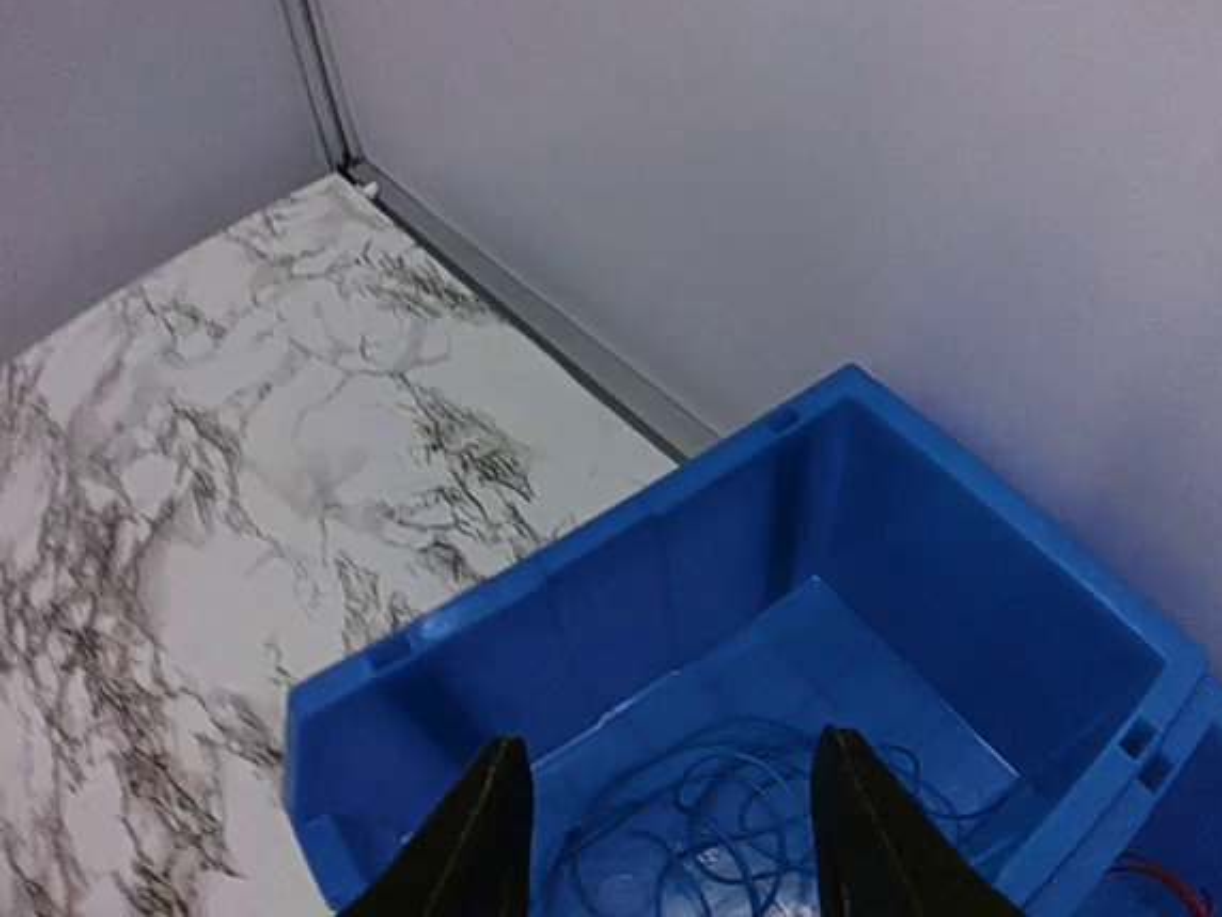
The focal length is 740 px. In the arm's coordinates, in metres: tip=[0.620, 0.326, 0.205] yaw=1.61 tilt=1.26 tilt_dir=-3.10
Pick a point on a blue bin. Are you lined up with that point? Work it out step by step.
Blue bin: pixel (834, 569)
Going straight down, the gripper lands at: (682, 913)
Gap right in the image: about 0.065 m
Gap up in the image: about 0.132 m
Image right, in the arm's axes = (cos(yaw), sin(yaw)) = (cos(1.61), sin(1.61)) = (-0.039, 0.999)
Image up, in the arm's axes = (-sin(yaw), cos(yaw)) = (-0.999, -0.039)
Move = gap right * image right + gap up * image up = 0.065 * (-0.039, 0.999) + 0.132 * (-0.999, -0.039) = (-0.134, 0.060) m
Goal = tip + move = (0.620, 0.326) + (-0.134, 0.060) = (0.486, 0.386) m
Distance to move = sqrt((-0.134)^2 + 0.060^2) = 0.147 m
Lined up (within 0.02 m)? 0.147 >= 0.02, so no
